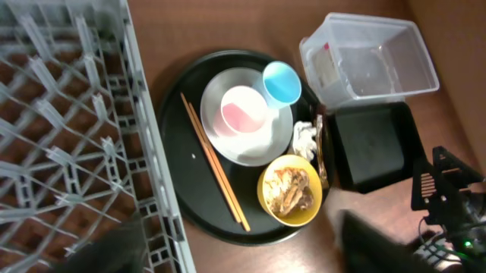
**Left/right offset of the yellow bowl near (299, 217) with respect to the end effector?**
right by 99 millimetres

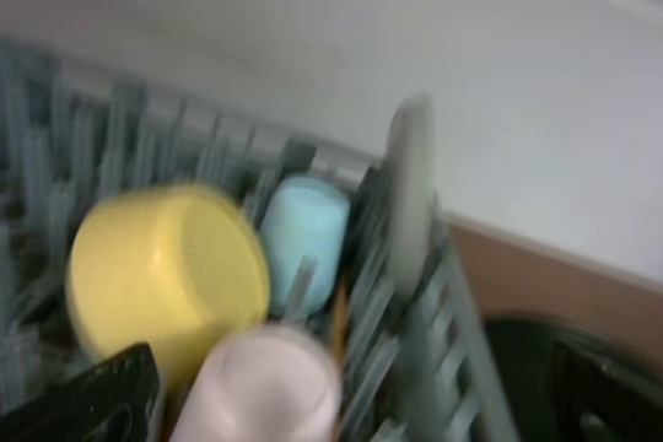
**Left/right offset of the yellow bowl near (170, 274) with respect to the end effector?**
left by 86 millimetres

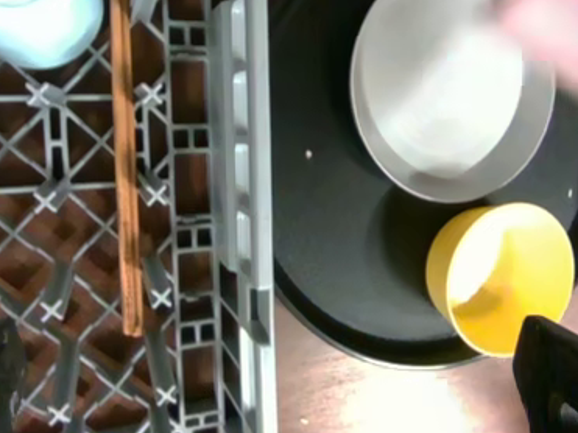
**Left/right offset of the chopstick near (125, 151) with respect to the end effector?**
left by 91 millimetres

